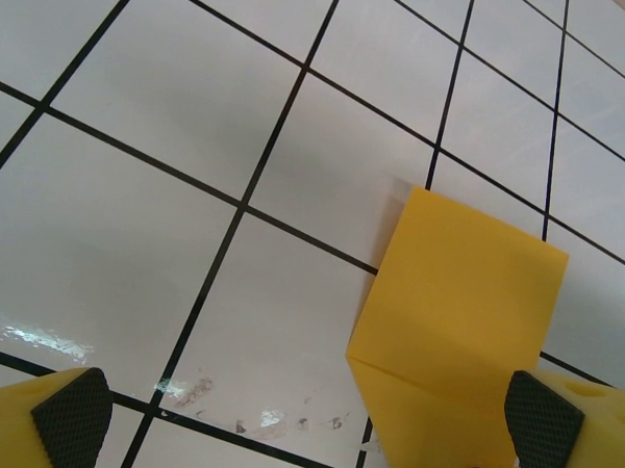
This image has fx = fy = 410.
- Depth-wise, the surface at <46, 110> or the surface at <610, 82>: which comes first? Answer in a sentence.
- That would be the surface at <46, 110>.
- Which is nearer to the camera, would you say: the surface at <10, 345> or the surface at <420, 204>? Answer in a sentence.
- The surface at <10, 345> is in front.
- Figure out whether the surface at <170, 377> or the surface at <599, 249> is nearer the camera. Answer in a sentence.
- That's the surface at <170, 377>.
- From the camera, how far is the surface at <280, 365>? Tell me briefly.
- Close to 0.191 m.
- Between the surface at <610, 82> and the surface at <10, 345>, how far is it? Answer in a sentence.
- I'd say 0.492 m.
